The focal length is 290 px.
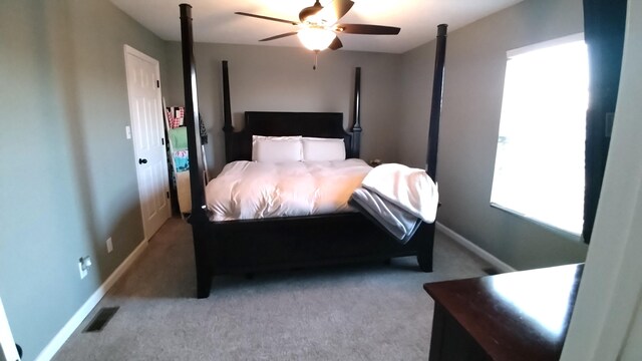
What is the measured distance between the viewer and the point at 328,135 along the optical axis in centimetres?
438

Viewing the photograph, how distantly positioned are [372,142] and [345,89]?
3.05 ft

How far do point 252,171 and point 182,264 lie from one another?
1.08m

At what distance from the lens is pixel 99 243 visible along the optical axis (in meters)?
2.25

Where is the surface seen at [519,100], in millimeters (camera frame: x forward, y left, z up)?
(2529, -1715, 690)

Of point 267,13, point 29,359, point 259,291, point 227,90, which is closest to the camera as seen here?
point 29,359

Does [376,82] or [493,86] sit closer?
[493,86]

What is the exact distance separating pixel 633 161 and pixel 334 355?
1.73 meters

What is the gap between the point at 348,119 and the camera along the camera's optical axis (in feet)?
14.9

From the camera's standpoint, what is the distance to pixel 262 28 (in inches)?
130

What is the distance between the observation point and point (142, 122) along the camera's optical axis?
121 inches

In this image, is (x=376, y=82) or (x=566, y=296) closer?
(x=566, y=296)

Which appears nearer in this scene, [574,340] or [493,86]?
[574,340]

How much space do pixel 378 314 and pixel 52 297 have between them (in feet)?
6.69

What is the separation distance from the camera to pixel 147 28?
10.7 ft

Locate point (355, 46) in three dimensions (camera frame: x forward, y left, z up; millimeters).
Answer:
(4102, -486, 1880)

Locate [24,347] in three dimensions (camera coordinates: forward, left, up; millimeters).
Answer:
(1514, 1536, -865)

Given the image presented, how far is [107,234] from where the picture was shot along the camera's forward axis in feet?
7.75

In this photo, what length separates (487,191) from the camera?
2846 millimetres

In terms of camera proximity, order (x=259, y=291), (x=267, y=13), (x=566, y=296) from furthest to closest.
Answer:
(x=267, y=13) > (x=259, y=291) > (x=566, y=296)

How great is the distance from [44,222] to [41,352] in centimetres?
72

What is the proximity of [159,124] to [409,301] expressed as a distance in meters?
3.34

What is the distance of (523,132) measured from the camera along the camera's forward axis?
8.21 feet
